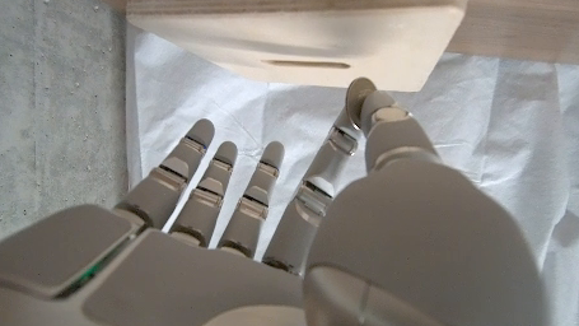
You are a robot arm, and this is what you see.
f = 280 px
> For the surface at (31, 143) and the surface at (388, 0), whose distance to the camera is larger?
The surface at (31, 143)
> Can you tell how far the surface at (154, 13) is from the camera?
5.2 inches
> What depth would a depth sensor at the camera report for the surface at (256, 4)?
4.6 inches
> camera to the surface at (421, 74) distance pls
6.9 inches
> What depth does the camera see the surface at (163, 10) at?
5.1 inches
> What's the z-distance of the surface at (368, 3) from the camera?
4.1 inches
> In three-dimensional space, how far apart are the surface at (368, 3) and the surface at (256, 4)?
1.7 inches
